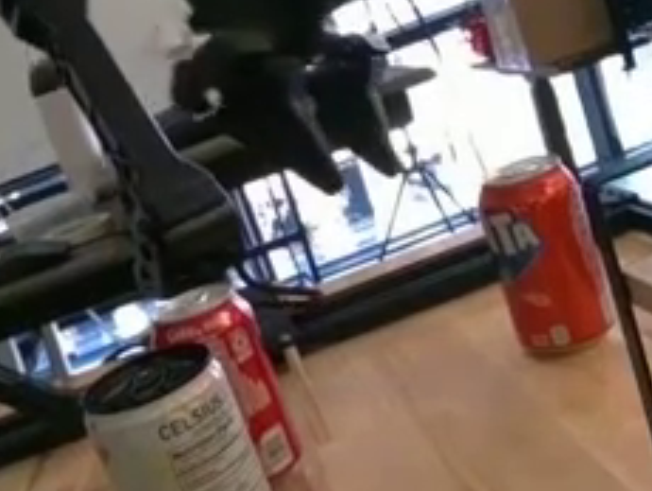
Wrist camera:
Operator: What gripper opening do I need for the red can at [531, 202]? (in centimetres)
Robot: Around 6.3 cm across.
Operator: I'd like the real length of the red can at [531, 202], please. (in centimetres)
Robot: Looks like 12.8 cm.
